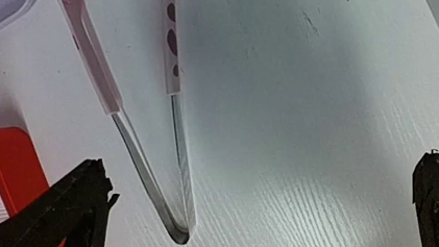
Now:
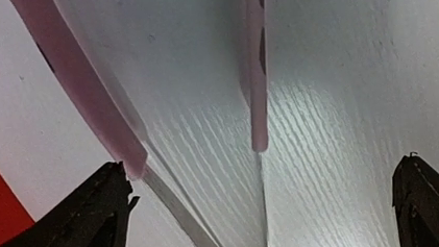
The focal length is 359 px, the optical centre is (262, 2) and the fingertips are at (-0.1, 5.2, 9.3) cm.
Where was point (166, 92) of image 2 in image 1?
[133, 75]
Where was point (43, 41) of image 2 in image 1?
[79, 45]
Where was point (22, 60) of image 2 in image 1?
[60, 61]
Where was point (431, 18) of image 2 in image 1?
[277, 34]
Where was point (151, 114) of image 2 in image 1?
[125, 90]
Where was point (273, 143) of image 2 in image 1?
[186, 93]
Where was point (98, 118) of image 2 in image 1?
[96, 86]
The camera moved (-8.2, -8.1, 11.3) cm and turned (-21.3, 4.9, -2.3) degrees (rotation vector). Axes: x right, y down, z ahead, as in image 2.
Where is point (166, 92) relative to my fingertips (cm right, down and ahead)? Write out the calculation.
Match in image 1: (133, 75)
Lens distortion: large, but it has little effect on this depth
Corrected for the turn = (133, 75) rotated by (21.3, -4.9, 2.3) degrees = (97, -66)
Disparity in y = -66 − 92 = -158 px
Pixels from centre = -66 − 2 = -68 px
Depth = (focal length × move down − pixels from centre × move ahead) ÷ disparity = (359 × (-8.1) − (-68) × 11.3) ÷ (-158) = (-2907.9 − (-768.4)) ÷ (-158) = -2139.5 ÷ (-158) = 13.5 cm
Right of the camera ≈ -3.8 cm
Down from the camera ≈ 3.5 cm
Offset = (right, down, depth) − fingertips = (-3.8, 3.5, 13.5) − (-0.1, 5.2, 9.3) = (-3.7, -1.7, 4.2) cm
Between the fingers? no
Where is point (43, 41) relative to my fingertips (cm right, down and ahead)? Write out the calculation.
Match in image 1: (79, 45)
Lens distortion: large, but it has little effect on this depth
Corrected for the turn = (79, 45) rotated by (21.3, -4.9, 2.3) degrees = (33, -101)
Disparity in y = -101 − 41 = -142 px
Pixels from centre = -101 − 2 = -103 px
Depth = (focal length × move down − pixels from centre × move ahead) ÷ disparity = (359 × (-8.1) − (-103) × 11.3) ÷ (-142) = (-2907.9 − (-1163.9)) ÷ (-142) = -1744 ÷ (-142) = 12.3 cm
Right of the camera ≈ -8.7 cm
Down from the camera ≈ 1.5 cm
Offset = (right, down, depth) − fingertips = (-8.7, 1.5, 12.3) − (-0.1, 5.2, 9.3) = (-8.6, -3.7, 3.0) cm
Between the fingers? no
